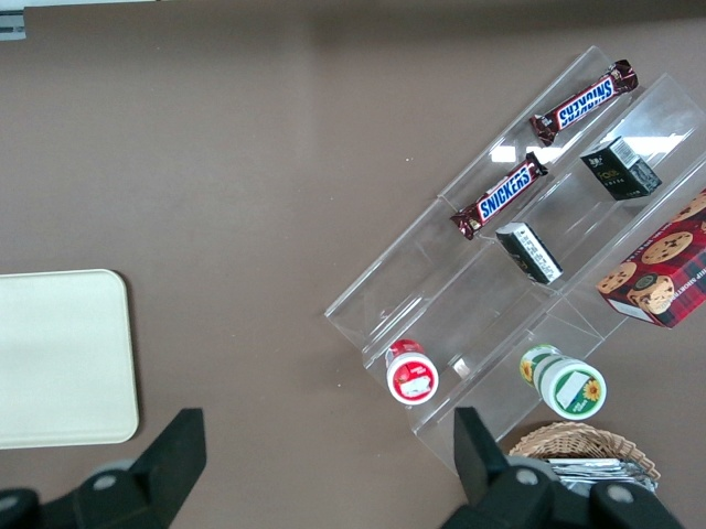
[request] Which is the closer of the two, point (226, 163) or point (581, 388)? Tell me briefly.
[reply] Point (581, 388), by the look of it.
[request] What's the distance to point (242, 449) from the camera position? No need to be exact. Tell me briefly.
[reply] Roughly 63 centimeters from the viewpoint.
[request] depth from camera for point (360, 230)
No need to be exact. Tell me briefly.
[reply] That's 61 centimeters.
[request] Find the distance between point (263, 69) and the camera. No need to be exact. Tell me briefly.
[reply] 59 centimeters, roughly.
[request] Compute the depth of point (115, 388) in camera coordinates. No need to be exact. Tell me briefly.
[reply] 62 centimeters.
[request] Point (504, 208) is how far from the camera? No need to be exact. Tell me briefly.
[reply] Its depth is about 57 centimeters.
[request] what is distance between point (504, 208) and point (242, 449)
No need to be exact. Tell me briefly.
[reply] I'd say 49 centimeters.
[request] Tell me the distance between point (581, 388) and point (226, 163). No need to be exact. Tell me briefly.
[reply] The distance is about 50 centimeters.
